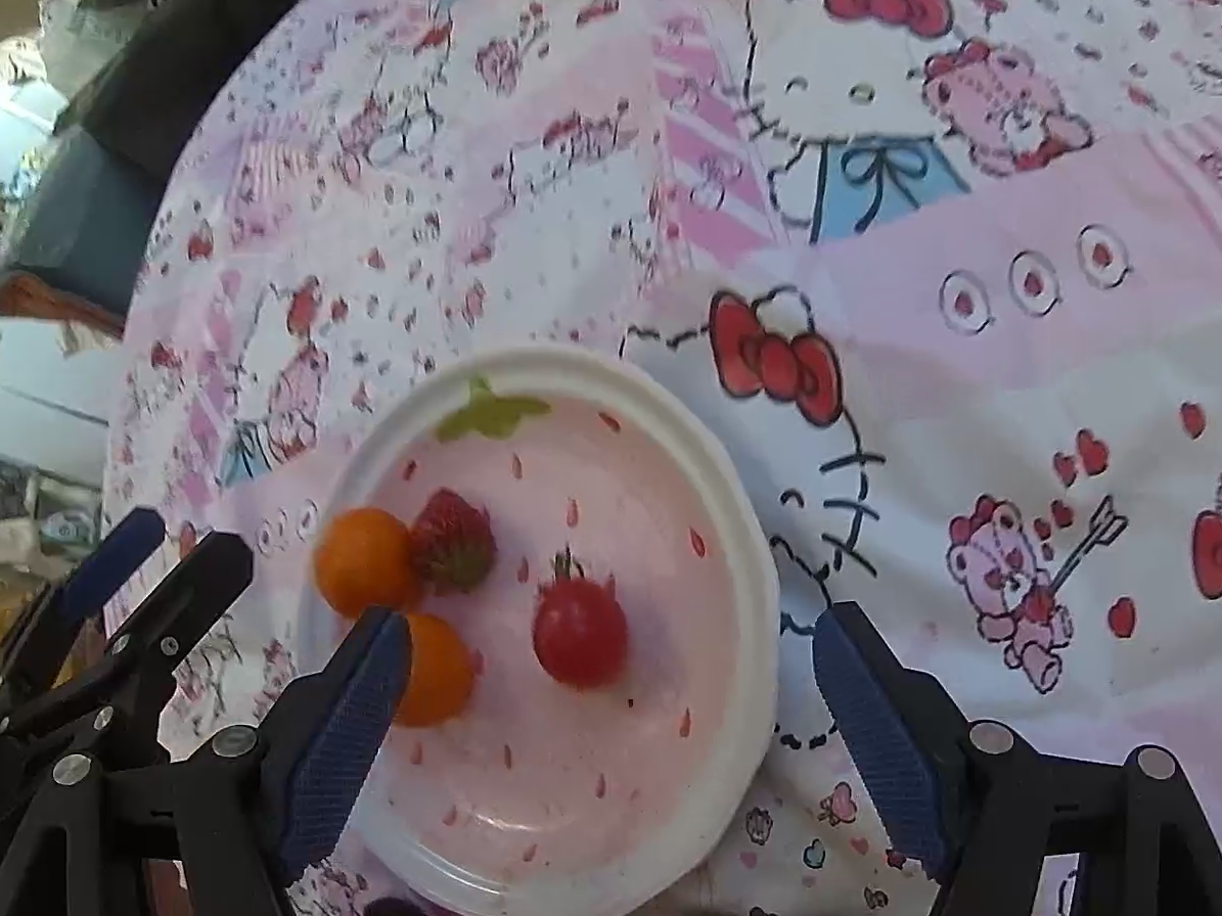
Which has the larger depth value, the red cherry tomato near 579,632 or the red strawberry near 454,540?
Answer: The red strawberry.
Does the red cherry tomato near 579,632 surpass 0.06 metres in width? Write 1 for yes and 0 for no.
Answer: 0
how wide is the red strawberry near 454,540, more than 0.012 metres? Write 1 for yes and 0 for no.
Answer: 1
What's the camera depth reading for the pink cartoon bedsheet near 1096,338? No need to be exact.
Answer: 0.12 metres.
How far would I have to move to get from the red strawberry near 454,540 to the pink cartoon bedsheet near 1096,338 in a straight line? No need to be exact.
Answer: 0.21 metres.
